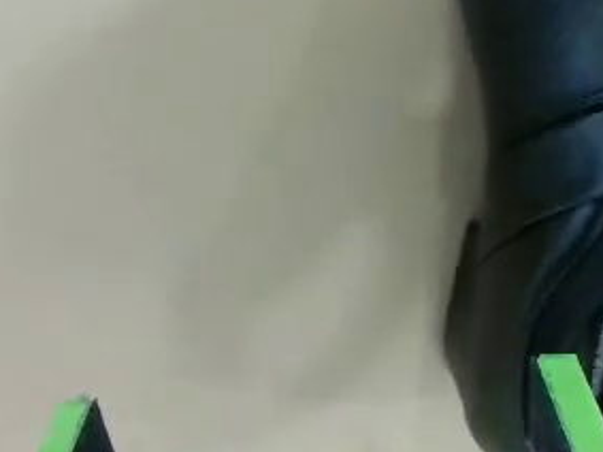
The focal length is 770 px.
The z-distance from the camera to the surface at (542, 331) is 20 cm.
The z-distance from the camera to the surface at (167, 52) is 22 cm.
The z-distance from the camera to the surface at (469, 60) is 24 cm.
The z-distance from the camera to the surface at (356, 214) is 26 cm.
The z-distance from the camera to the surface at (120, 450) is 29 cm.
